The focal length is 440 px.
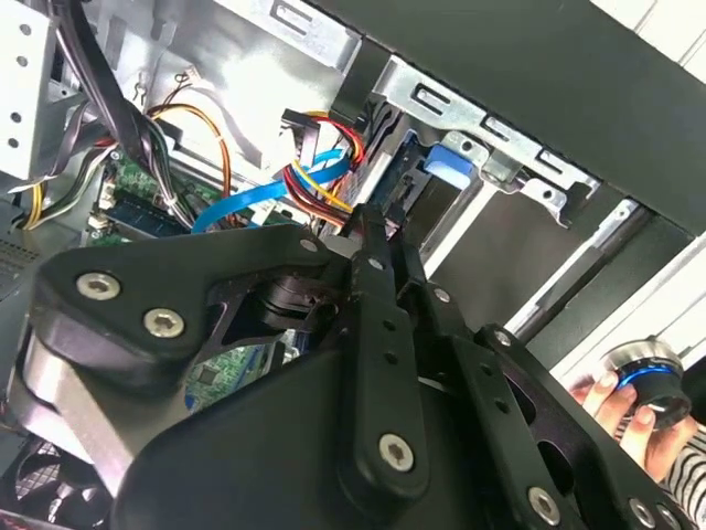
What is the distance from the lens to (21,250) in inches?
12.33

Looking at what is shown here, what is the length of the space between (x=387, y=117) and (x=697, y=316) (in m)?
0.352

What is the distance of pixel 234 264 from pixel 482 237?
0.727 feet

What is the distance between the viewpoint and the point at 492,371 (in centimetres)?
9.4

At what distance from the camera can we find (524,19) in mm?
117

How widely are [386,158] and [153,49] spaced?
15.3cm

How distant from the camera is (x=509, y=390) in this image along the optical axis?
9.0 centimetres

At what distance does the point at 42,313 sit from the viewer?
64 millimetres

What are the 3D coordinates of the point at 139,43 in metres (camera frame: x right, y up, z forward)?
(-0.112, 0.116, 0.229)

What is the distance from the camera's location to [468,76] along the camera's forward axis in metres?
0.126

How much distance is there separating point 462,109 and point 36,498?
0.385m

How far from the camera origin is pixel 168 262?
0.268 ft

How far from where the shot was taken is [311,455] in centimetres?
6.4

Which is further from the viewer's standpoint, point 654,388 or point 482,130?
point 654,388

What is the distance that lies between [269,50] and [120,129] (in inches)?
5.11

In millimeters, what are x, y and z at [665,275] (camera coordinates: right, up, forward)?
(262, -10, 361)

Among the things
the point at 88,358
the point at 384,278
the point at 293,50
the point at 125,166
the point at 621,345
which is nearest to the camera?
the point at 88,358

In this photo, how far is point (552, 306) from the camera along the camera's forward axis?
17.1 centimetres

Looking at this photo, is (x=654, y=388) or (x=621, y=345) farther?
(x=621, y=345)

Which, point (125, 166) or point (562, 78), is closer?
point (562, 78)

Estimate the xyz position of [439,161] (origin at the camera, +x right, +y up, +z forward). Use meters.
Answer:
(0.030, 0.035, 0.150)

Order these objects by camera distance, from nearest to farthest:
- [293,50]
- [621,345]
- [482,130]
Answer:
[482,130] < [293,50] < [621,345]

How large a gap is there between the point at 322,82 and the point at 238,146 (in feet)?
0.248
